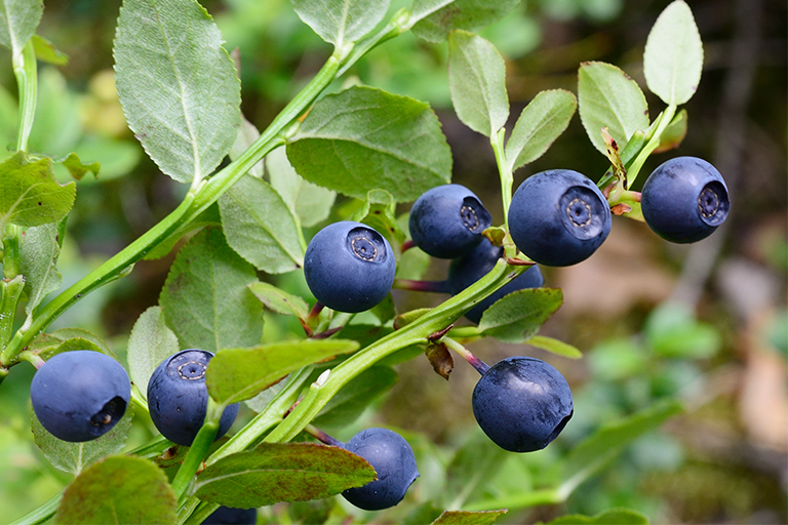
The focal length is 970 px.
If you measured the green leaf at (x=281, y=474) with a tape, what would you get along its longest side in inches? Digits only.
0.6

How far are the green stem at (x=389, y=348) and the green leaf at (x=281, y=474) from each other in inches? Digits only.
0.6

